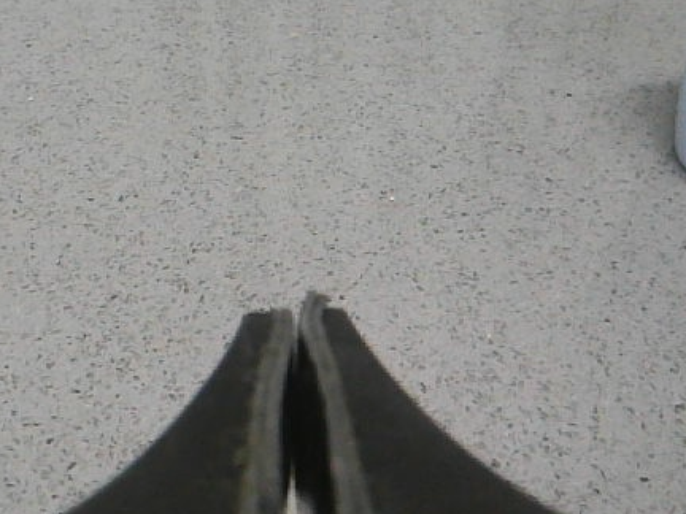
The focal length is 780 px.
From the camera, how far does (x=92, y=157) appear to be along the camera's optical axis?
374 millimetres

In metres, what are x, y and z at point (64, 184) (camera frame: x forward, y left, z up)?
(0.361, 0.132, 0.034)

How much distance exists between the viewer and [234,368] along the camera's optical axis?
9.7cm

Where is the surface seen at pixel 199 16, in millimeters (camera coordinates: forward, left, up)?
(464, 88, 148)

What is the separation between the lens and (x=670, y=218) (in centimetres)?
36.0

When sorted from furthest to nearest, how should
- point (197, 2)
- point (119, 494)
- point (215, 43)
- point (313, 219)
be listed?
point (197, 2)
point (215, 43)
point (313, 219)
point (119, 494)

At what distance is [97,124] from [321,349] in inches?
12.82

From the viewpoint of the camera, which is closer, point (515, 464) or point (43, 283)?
point (515, 464)

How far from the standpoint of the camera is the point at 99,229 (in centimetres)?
34.3

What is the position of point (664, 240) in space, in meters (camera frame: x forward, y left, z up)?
(0.350, -0.139, 0.008)

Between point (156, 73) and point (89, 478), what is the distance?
0.776 ft

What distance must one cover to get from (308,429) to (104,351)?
22.1cm

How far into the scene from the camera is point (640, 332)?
318 millimetres

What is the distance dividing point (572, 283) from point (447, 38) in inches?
7.38

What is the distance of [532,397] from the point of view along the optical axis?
29.6 cm

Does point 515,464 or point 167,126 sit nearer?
point 515,464

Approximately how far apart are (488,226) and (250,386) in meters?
0.273

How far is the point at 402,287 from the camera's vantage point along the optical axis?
0.328 meters

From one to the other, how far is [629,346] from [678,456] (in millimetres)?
45

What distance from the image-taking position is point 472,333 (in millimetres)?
313

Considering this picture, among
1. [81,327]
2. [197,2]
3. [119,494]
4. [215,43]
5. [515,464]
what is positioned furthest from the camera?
[197,2]

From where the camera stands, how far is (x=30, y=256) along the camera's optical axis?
0.331 meters

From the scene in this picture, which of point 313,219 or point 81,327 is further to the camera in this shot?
point 313,219
